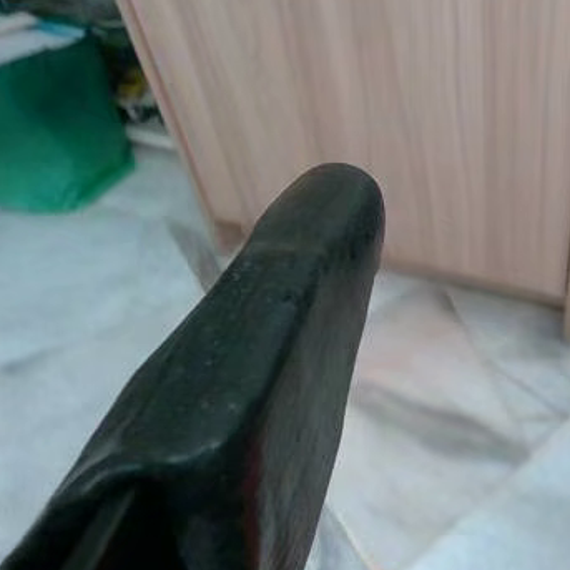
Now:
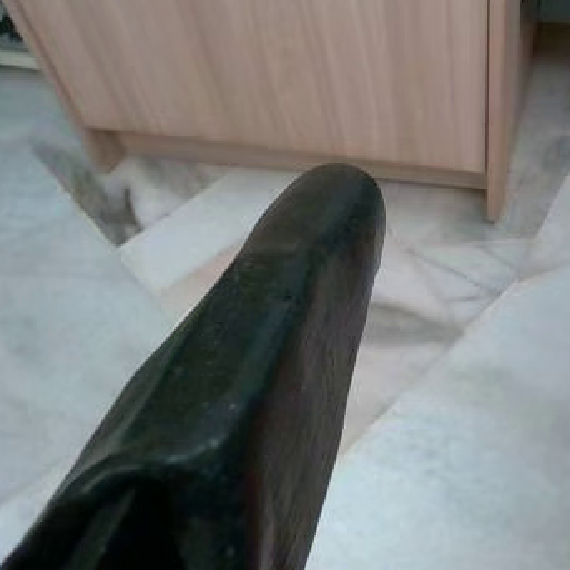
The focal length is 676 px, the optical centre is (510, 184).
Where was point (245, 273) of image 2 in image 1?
on the gripper
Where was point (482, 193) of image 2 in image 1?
[561, 311]
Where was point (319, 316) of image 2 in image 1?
on the gripper
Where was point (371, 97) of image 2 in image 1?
[465, 224]
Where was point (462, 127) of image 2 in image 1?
[547, 258]
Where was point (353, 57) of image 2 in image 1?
[452, 191]
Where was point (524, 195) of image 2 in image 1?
out of view
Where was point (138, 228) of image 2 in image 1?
hidden
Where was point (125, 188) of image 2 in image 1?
hidden
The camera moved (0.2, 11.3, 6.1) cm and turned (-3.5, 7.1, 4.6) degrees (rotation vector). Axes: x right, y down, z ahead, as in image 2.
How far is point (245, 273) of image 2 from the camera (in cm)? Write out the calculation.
Same point in image 1: it moves with the camera, so can't triangulate
Depth ≈ 7.1 cm
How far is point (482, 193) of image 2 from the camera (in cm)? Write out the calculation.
Same point in image 1: (561, 311)
Lens distortion: small
Corrected for the turn = (561, 311) rotated by (3.5, -7.1, -4.6) degrees = (485, 267)
Disparity in y = 267 - 193 = 74 px
Pixels from centre = 267 - 184 = 83 px
Depth = (focal length * move down - pixels from centre * move ahead) / disparity = (676 * 11.3 - 83 * 6.1) / 74 = (7638.8 - 506.3) / 74 = 7132.5 / 74 = 96.4 cm
